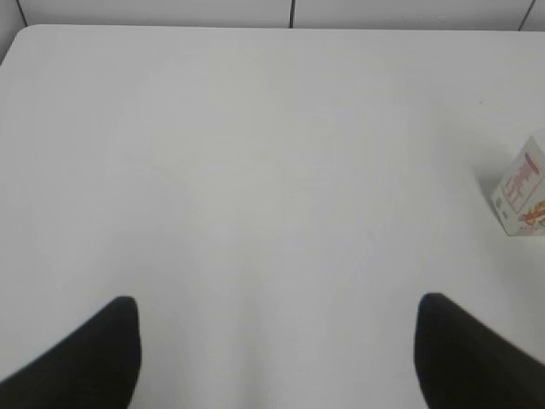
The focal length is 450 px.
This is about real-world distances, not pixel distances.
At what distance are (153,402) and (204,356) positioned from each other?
0.044 metres

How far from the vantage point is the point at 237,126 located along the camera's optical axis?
19.68 inches

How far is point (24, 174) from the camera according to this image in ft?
1.408

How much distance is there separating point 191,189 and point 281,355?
0.592 ft

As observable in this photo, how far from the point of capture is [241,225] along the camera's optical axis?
410 millimetres

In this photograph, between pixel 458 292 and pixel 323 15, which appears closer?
pixel 458 292

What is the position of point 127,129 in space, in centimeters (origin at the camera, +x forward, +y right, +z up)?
(48.2, -15.5, 8.0)

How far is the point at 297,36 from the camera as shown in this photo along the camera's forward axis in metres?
0.627

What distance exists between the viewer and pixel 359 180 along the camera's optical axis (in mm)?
456

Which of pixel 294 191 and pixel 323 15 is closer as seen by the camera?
pixel 294 191

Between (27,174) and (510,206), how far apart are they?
44.9cm

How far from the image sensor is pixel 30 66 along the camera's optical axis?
543 mm

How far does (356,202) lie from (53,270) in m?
0.271

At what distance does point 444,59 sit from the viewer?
613 mm

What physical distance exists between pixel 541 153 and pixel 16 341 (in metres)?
0.422

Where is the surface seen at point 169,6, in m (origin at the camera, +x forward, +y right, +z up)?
(0.598, -0.136, 0.261)

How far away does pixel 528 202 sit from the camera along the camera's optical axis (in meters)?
0.392

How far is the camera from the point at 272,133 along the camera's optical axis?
0.496 m

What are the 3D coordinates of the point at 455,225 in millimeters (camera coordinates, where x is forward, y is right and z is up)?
(421, 169, -20)

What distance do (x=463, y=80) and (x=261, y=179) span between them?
0.319m
